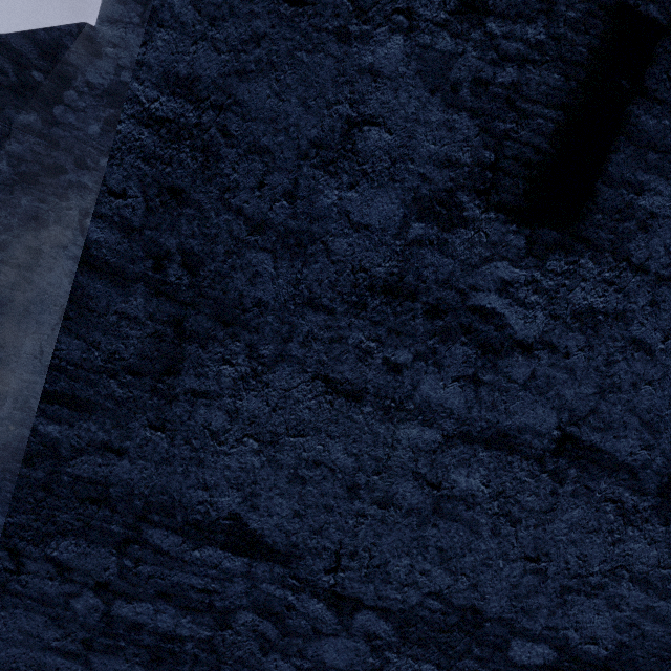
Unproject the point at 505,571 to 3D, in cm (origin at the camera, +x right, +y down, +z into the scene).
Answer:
(78, 108, 154)

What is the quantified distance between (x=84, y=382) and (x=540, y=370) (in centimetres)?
196

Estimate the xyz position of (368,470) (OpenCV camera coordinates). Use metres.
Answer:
(0.15, 0.60, 1.49)

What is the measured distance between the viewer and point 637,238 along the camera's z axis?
4.45 ft

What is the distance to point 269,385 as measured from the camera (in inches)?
56.8

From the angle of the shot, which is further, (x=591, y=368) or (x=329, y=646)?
(x=329, y=646)

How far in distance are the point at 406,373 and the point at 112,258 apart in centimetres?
131

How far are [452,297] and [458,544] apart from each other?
1120mm

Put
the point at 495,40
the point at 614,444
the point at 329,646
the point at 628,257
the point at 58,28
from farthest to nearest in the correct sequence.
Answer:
the point at 58,28 > the point at 329,646 > the point at 614,444 > the point at 628,257 > the point at 495,40

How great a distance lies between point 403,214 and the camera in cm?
135

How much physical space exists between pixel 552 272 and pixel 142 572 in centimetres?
225

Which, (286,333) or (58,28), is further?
(58,28)

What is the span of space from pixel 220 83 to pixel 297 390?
125cm

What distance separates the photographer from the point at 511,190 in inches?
52.7

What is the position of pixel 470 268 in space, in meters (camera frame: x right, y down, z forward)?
(0.55, -0.27, 1.38)

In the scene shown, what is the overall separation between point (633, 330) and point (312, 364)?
135cm

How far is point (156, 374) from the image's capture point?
4.73 feet

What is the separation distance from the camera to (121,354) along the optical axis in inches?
56.4

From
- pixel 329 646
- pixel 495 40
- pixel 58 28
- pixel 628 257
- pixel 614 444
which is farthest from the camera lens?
pixel 58 28

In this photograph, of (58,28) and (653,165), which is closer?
(653,165)

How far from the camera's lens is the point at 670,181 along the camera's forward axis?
4.37 ft

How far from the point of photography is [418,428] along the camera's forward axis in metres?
1.46

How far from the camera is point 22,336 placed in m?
3.98
